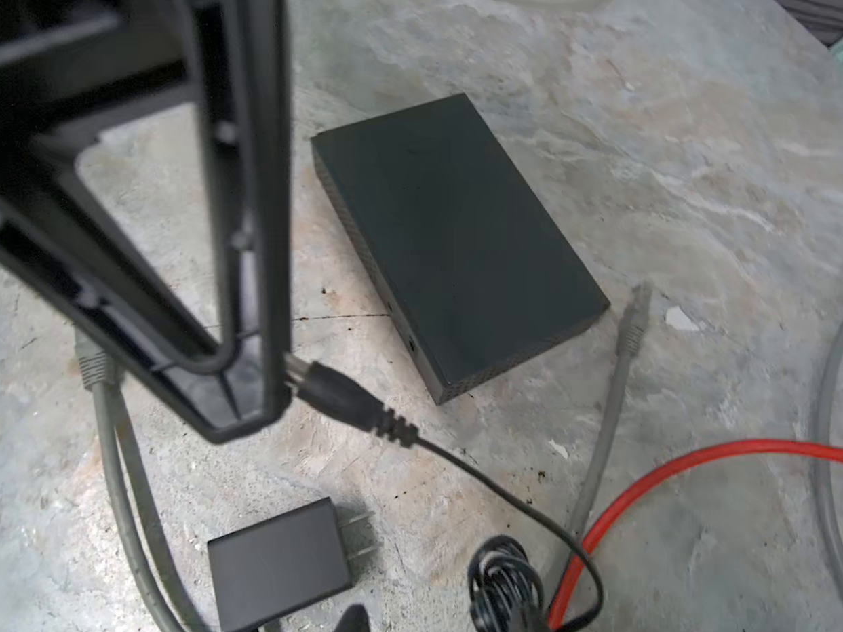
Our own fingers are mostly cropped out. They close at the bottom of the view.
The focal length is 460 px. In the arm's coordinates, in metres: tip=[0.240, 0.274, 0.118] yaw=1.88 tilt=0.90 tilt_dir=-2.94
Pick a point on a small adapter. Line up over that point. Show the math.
Small adapter: pixel (279, 576)
Where the gripper would land: (396, 609)
Error right in the picture ~ -0.046 m
Error up in the picture ~ 0.011 m
Picture right, in the arm's axes = (cos(yaw), sin(yaw)) = (cos(1.88), sin(1.88)) = (-0.304, 0.953)
Picture up, in the arm's axes = (-sin(yaw), cos(yaw)) = (-0.953, -0.304)
Move = error right * picture right + error up * picture up = -0.046 * (-0.304, 0.953) + 0.011 * (-0.953, -0.304) = (0.004, -0.047) m
Target = tip + move = (0.240, 0.274) + (0.004, -0.047) = (0.244, 0.227) m
Distance to move = sqrt(0.004**2 + (-0.047)**2) = 0.047 m
Lined up before the move (within 0.02 m)? 0.047 >= 0.02, so no
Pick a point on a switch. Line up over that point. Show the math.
Switch: pixel (456, 243)
Where the gripper would land: (396, 609)
Error right in the picture ~ 0.025 m
Error up in the picture ~ 0.163 m
Picture right, in the arm's axes = (cos(yaw), sin(yaw)) = (cos(1.88), sin(1.88)) = (-0.304, 0.953)
Picture up, in the arm's axes = (-sin(yaw), cos(yaw)) = (-0.953, -0.304)
Move = error right * picture right + error up * picture up = 0.025 * (-0.304, 0.953) + 0.163 * (-0.953, -0.304) = (-0.163, -0.026) m
Target = tip + move = (0.240, 0.274) + (-0.163, -0.026) = (0.077, 0.248) m
Distance to move = sqrt((-0.163)**2 + (-0.026)**2) = 0.165 m
Lined up before the move (within 0.02 m)? 0.165 >= 0.02, so no
